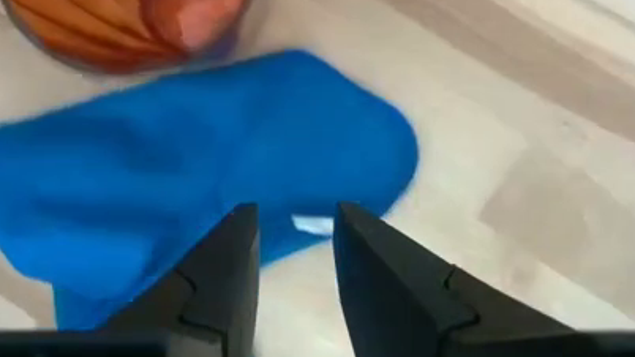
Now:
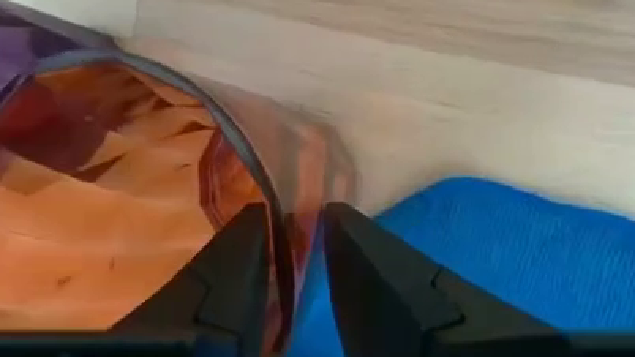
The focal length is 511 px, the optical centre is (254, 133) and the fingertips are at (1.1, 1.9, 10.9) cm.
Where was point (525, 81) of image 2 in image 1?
[371, 5]
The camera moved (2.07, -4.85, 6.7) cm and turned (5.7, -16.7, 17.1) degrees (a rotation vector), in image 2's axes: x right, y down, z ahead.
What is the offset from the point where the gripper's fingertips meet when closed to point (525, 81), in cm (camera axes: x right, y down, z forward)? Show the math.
In image 1: (371, 5)
Lens distortion: small
Without the rotation = (371, 5) rotated by (-5.7, 16.7, -17.1) degrees = (495, -7)
Shift in y = -7 - 81 = -88 px
Pixels from centre = -7 - 133 = -140 px
Depth = (focal length * move down - pixels from centre * move ahead) / shift = (511 * (-4.85) - (-140) * 6.7) / (-88) = (-2478.35 - (-938)) / (-88) = -1540.35 / (-88) = 17.5 cm
Right of the camera = (x - centre x) * depth / focal length = (525 - 254) * 17.5 / 511 = 9.3 cm
Down from the camera = (y - centre y) * depth / focal length = (81 - 133) * 17.5 / 511 = -1.8 cm
Offset = (right, down, depth) - fingertips = (9.3, -1.8, 17.5) - (1.1, 1.9, 10.9) = (8.2, -3.7, 6.6) cm
Between the fingers? no
